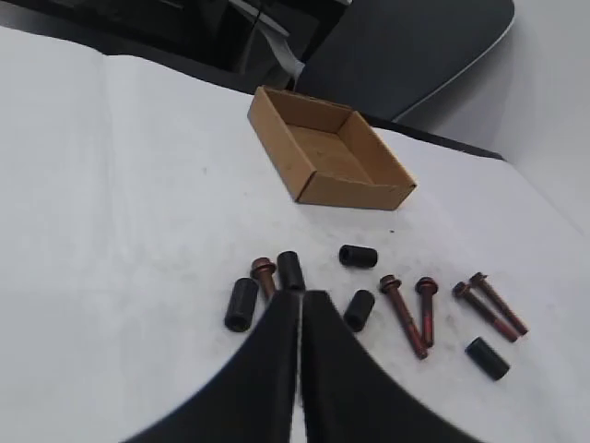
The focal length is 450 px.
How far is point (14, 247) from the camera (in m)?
0.264
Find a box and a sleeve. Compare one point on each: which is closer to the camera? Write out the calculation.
Box: pixel (355, 194), depth ≈ 46.9 cm
Sleeve: pixel (291, 271), depth ≈ 34.3 cm
Comparison: 34.3 < 46.9
Closer to the camera: sleeve
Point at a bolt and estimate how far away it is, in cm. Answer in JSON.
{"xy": [264, 274], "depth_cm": 33.2}
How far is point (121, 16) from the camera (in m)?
2.132
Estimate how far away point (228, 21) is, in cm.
222.1
